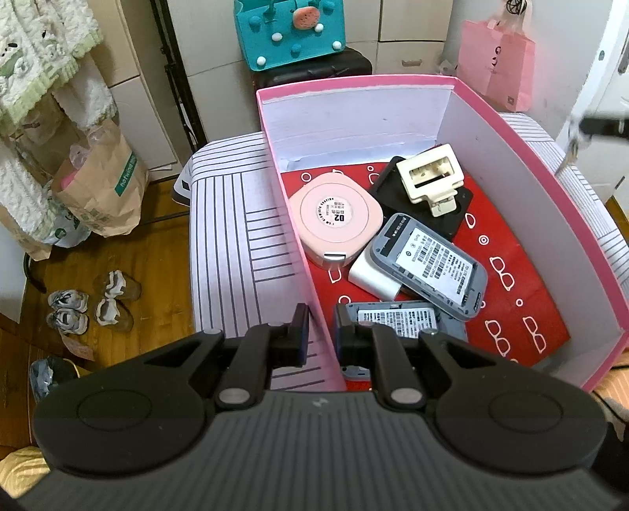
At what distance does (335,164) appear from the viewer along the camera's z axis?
0.303 metres

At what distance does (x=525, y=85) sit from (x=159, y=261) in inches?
57.25

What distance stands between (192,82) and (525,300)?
1043mm

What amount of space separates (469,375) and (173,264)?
3.691 ft

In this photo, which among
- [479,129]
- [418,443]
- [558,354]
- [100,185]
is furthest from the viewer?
[100,185]

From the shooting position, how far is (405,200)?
25.4 centimetres

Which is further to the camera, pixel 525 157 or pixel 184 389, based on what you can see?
pixel 525 157

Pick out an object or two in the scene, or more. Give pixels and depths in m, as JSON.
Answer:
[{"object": "paper bag", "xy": [102, 189], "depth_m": 0.739}, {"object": "white charger", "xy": [372, 275], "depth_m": 0.220}, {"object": "grey router", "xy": [429, 263], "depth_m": 0.217}, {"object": "pink box", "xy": [508, 133], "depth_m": 0.209}, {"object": "cream holder", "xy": [431, 177], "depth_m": 0.242}]

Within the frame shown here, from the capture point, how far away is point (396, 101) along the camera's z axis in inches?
10.31

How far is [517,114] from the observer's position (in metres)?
0.425

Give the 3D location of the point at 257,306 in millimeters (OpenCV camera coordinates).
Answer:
(-50, 53, 237)

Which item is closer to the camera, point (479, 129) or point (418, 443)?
point (418, 443)

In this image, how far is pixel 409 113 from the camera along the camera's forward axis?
27.9cm

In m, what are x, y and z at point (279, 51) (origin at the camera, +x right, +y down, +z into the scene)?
(-0.108, -0.536, 0.693)

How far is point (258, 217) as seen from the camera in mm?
284

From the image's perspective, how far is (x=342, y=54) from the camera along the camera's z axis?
0.784 meters

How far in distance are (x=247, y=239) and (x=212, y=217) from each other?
50 mm

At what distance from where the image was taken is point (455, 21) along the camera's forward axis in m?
0.877
